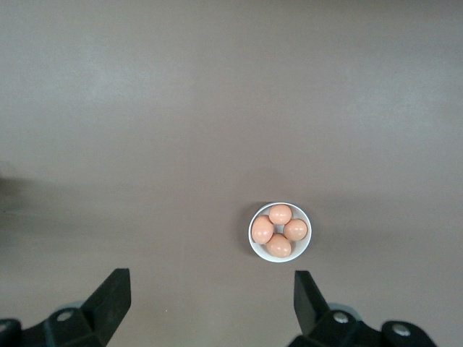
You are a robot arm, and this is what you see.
### How far does the bowl at 280,232 sit to either side of the jaws? Tell me briefly.
107 mm to the right.

### How far forward along the tool axis does the bowl at 280,232 sit relative to the gripper's fingertips? Tell me briefly.
It's 375 mm.

